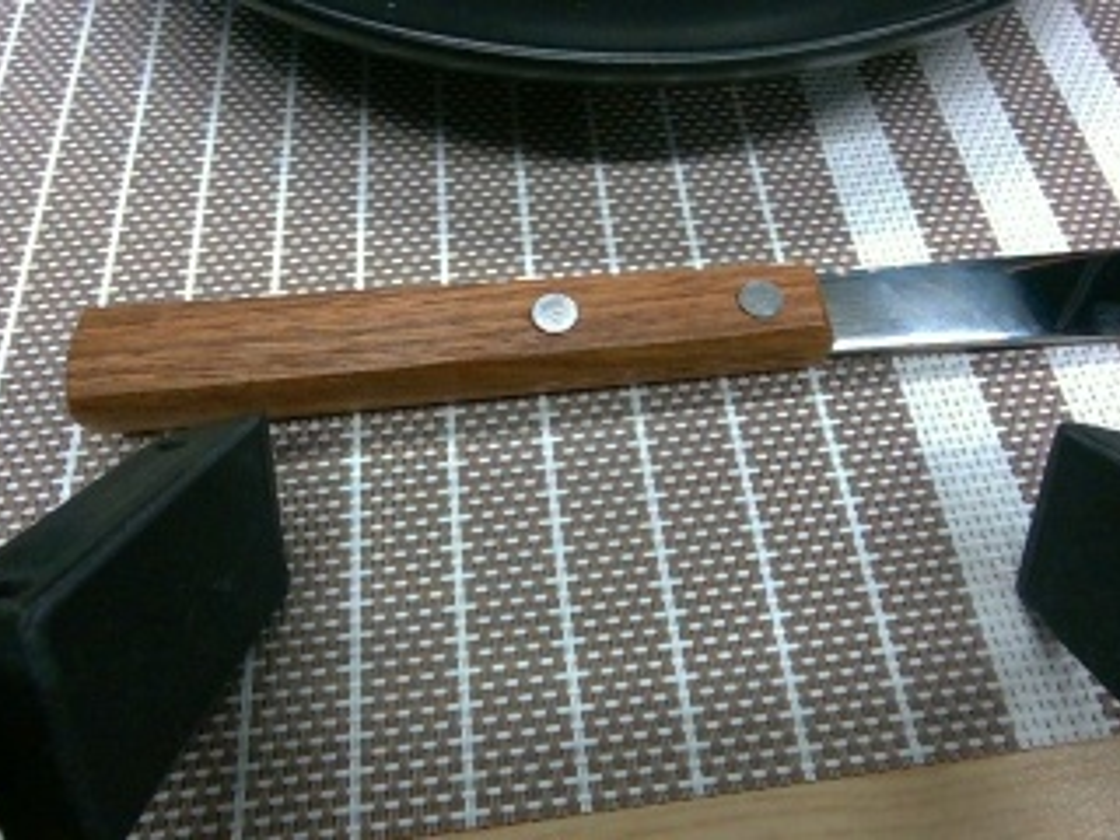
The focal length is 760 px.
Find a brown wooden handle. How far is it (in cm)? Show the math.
Position in the image: (348, 351)
Endpoints: (69, 372), (823, 318)
Size in pixels = sqrt((823 - 69)^2 + (372 - 318)^2) = 756 px
Actual size: about 9.5 cm
Depth = focal length * actual size / size in pixels = 760 * 9.5 / 756 = 9.6 cm
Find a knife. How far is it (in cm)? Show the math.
Position in the image: (176, 362)
Endpoints: (690, 272), (699, 376)
Size in pixels = sqrt((699 - 690)^2 + (376 - 272)^2) = 104 px
Actual size: about 1.4 cm
Depth = focal length * actual size / size in pixels = 760 * 1.4 / 104 = 10.2 cm
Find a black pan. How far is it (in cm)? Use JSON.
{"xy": [551, 40], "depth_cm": 10.8}
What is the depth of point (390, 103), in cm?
13.0
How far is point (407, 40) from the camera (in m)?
0.100
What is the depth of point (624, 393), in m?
0.106
